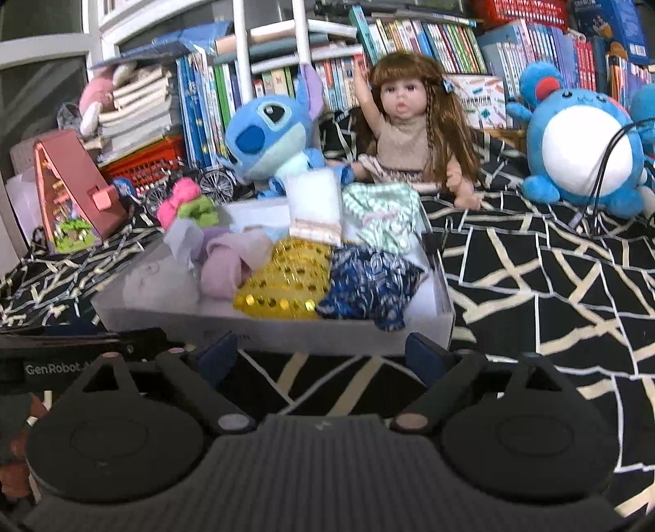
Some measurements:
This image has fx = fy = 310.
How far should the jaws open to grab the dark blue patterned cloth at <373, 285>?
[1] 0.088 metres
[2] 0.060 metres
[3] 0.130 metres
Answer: 2
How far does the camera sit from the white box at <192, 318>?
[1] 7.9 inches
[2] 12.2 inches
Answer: 1
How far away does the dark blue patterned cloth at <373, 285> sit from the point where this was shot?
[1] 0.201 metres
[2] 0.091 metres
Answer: 1
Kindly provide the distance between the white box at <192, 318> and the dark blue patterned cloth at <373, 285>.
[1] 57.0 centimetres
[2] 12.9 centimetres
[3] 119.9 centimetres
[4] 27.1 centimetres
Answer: 2
